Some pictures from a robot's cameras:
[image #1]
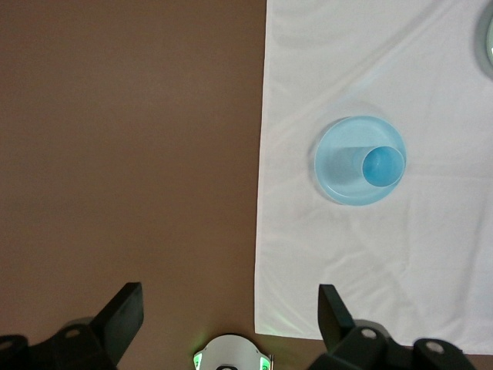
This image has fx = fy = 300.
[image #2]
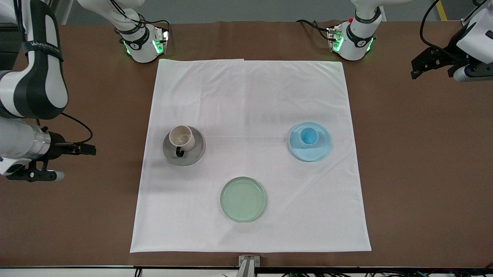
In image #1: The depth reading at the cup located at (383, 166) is 56.3 centimeters.
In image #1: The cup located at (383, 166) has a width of 7.2 centimeters.
